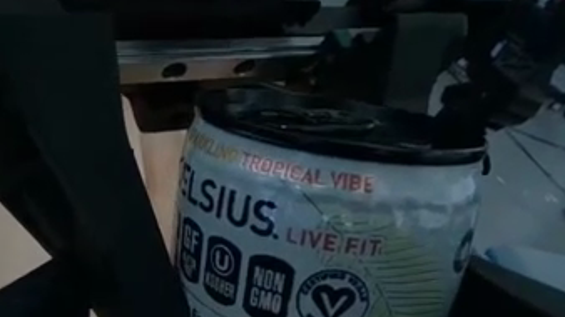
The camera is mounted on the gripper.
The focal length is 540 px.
1. Depth reading at the can seen at (x=320, y=297)? Report lengths in centimetres. Roughly is fine. Answer in a sentence.
Looking through the camera, the can seen at (x=320, y=297) is about 8 centimetres away.
2. How far do you reckon the surface at (x=81, y=135) is from the can seen at (x=320, y=297)? Report lengths in centimetres. Roughly is fine. Answer in a sentence.
As the crow flies, the surface at (x=81, y=135) to the can seen at (x=320, y=297) is 5 centimetres.
3. How far off is the surface at (x=360, y=274) from whoever took this picture? Report lengths in centimetres. Roughly is fine. Answer in a sentence.
In this image, the depth of the surface at (x=360, y=274) is roughly 8 centimetres.
4. Taking 7 centimetres as the threshold, is the surface at (x=453, y=291) beyond it from the camera? (Y/N)
Y
5. As seen in the photo, which lies farther from the camera: the surface at (x=81, y=135) or the surface at (x=226, y=70)? Answer in a sentence.
Of the pair the surface at (x=81, y=135) and the surface at (x=226, y=70), the one farther out is the surface at (x=226, y=70).
6. Find the depth of the surface at (x=64, y=92). Report lengths in centimetres. Roughly is fine. Answer in a sentence.
The camera sees the surface at (x=64, y=92) at a depth of 9 centimetres.
